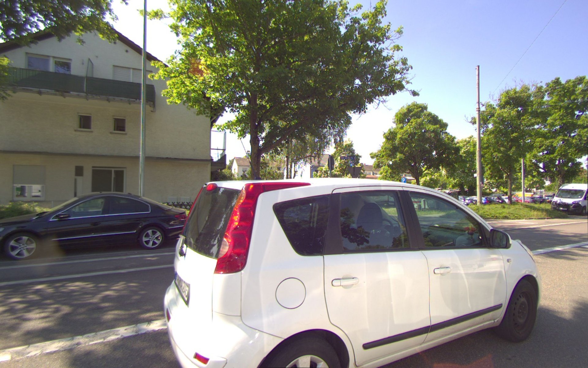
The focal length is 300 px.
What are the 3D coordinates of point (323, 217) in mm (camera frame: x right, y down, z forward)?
(261, 289, 2901)

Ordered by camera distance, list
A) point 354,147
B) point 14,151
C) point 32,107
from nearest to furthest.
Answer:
point 14,151, point 32,107, point 354,147

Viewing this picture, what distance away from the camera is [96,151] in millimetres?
16214

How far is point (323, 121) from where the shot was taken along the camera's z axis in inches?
522

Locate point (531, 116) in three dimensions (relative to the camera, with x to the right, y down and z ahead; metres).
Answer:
(17.98, -5.13, 23.09)

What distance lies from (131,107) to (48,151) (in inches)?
175

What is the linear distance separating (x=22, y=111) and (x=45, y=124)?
3.52ft

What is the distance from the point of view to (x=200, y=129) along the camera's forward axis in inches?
719

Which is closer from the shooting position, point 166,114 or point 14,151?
point 14,151

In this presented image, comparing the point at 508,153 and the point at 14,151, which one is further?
the point at 508,153

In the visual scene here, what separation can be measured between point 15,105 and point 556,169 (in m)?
42.1

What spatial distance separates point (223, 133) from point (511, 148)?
2120 centimetres

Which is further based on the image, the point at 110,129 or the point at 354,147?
the point at 354,147

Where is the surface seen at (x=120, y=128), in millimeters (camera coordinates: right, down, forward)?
(-11081, -3514, 18996)

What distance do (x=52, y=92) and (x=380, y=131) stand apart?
80.6ft

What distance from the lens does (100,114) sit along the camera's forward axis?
1627 cm

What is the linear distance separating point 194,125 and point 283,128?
21.5 ft

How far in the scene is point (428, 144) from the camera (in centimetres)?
2886

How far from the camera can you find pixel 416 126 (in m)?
26.3

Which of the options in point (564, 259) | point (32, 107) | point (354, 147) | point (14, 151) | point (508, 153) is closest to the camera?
point (564, 259)

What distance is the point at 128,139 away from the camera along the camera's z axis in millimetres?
16773

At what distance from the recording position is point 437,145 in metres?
27.7

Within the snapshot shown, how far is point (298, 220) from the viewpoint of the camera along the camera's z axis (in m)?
3.28
